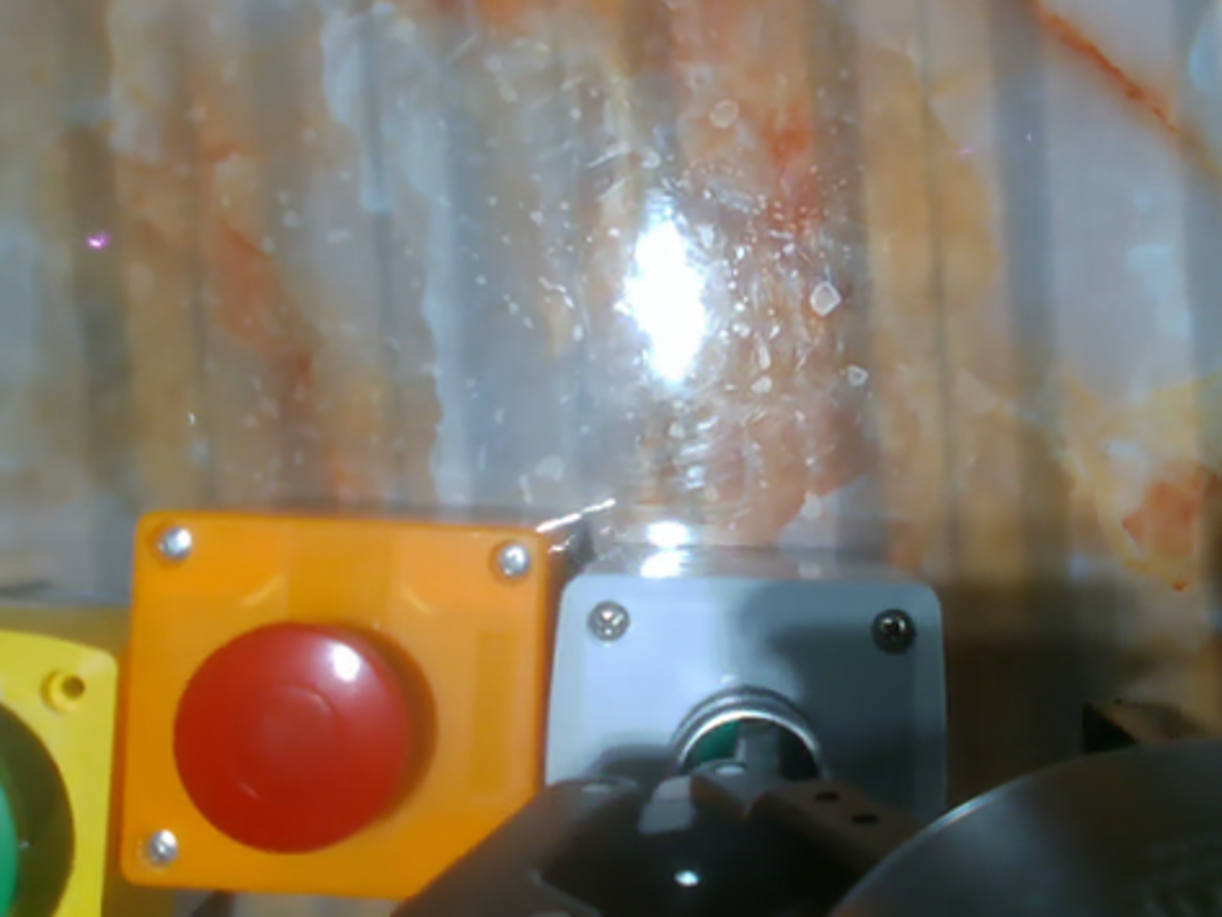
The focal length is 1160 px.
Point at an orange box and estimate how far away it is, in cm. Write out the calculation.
Pixel: (339, 675)
Endpoints: (124, 695), (542, 718)
Span in the image = √((542 − 124)² + (718 − 695)²) = 419 px
Physical span ≈ 8.0 cm
Depth = focal length × physical span / span in the image = 1160 × 8.0 / 419 = 22.1 cm
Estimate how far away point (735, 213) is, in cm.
28.8
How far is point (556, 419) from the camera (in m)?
0.289
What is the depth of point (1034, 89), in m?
0.289
